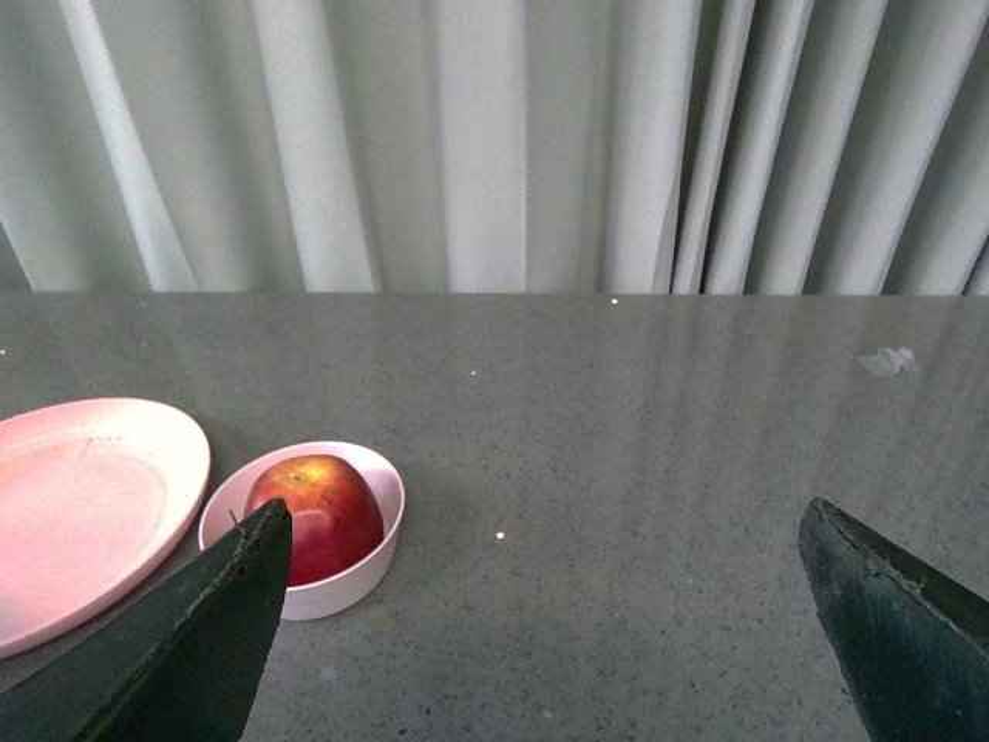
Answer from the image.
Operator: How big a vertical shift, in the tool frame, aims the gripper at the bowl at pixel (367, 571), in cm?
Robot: down: 19.6
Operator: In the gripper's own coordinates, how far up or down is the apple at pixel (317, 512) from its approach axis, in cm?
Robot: down: 16.4
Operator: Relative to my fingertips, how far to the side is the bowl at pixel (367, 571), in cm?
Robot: left: 8.0
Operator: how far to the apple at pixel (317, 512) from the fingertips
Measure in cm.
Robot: 26.6
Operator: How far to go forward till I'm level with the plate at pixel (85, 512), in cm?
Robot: 24.3
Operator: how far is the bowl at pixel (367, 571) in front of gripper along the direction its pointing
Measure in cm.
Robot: 16.8
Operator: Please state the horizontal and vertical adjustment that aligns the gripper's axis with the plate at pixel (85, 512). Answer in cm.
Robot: left: 29.4 / down: 22.3
